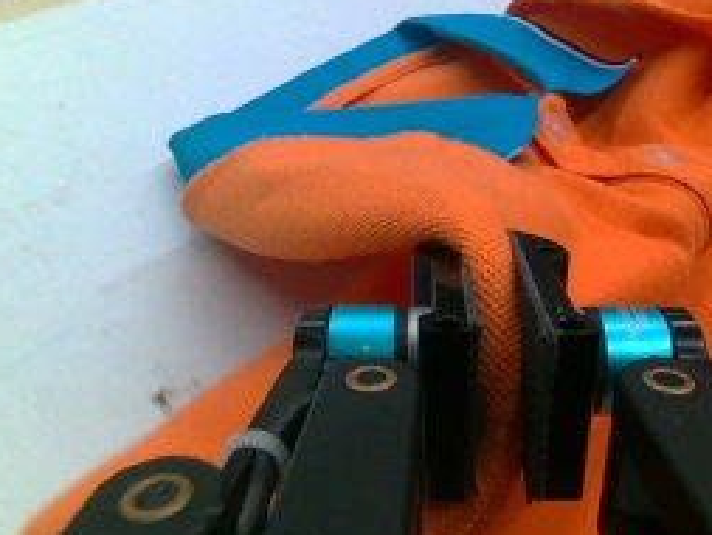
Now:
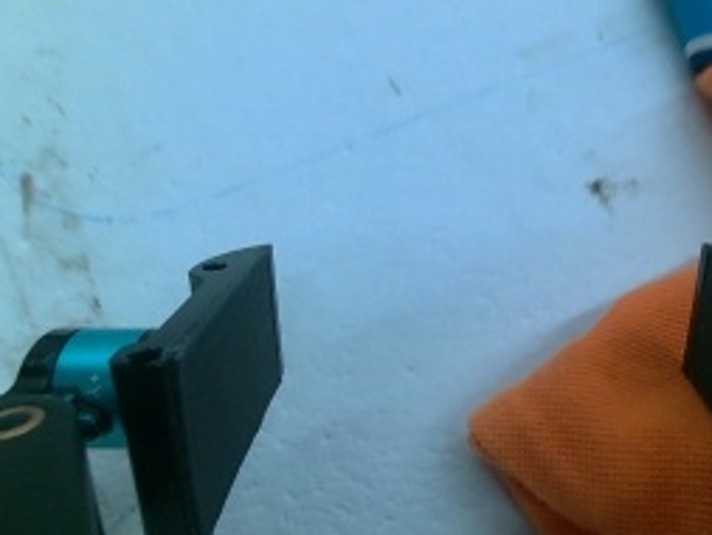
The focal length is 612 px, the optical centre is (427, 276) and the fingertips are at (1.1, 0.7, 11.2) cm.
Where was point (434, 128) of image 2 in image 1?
[8, 384]
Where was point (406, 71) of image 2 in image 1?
out of view
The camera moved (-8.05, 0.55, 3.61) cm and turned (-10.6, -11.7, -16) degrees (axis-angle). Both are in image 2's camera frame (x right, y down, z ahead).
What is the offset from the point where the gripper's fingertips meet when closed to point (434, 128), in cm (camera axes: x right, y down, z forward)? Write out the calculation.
Match in image 1: (8, 384)
Lens distortion: small
Corrected for the turn = (8, 384) rotated by (10.6, 11.7, 16) degrees = (173, 175)
Parallax in x = 173 - 434 = -261 px
Pixels from centre = 173 - 427 = -254 px
Depth = (focal length · move right - pixels from centre · move ahead) / parallax = (612 · (-8.05) - (-254) · 3.61) / (-261) = (-4926.6 - (-916.94)) / (-261) = -4009.66 / (-261) = 15.4 cm
Right of the camera = (x - centre x) · depth / focal length = (434 - 427) · 15.4 / 612 = 0.2 cm
Down from the camera = (y - centre y) · depth / focal length = (128 - 276) · 15.4 / 612 = -3.7 cm
Offset = (right, down, depth) - fingertips = (0.2, -3.7, 15.4) - (1.1, 0.7, 11.2) = (-0.9, -4.4, 4.2) cm
If I closed now, would that point be between the fingertips? no
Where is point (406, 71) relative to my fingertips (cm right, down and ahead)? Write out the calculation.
Match in image 1: out of view, so can't triangulate
Depth by eye ≈ 16.0 cm
Right of the camera = (x - centre x) · depth / focal length = (406 - 427) · 16.0 / 612 = -0.5 cm
Down from the camera = (y - centre y) · depth / focal length = (71 - 276) · 16.0 / 612 = -5.4 cm
Offset = (right, down, depth) - fingertips = (-0.5, -5.4, 16.0) - (1.1, 0.7, 11.2) = (-1.6, -6.1, 4.8) cm
If I closed now, would that point be between the fingertips? no
